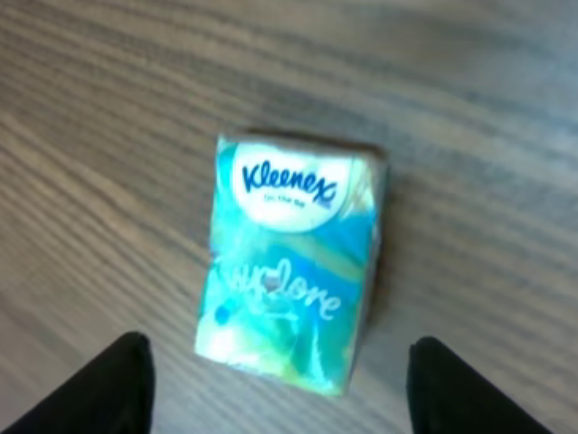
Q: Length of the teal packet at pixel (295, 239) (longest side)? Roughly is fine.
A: It's 7 centimetres long.
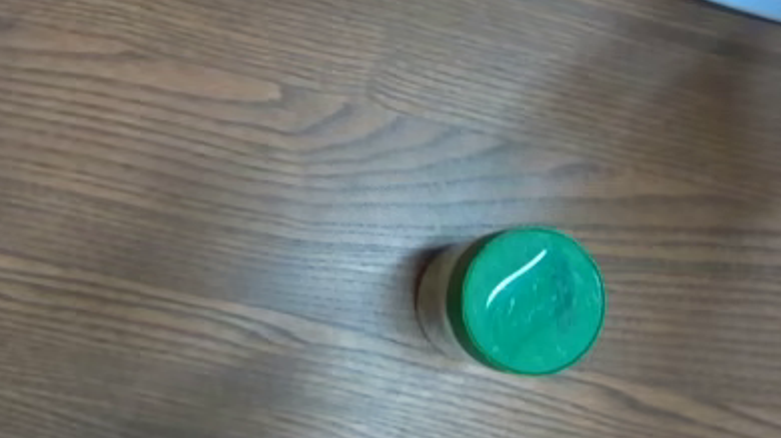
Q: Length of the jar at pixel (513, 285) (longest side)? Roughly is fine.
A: It's 9 centimetres long.
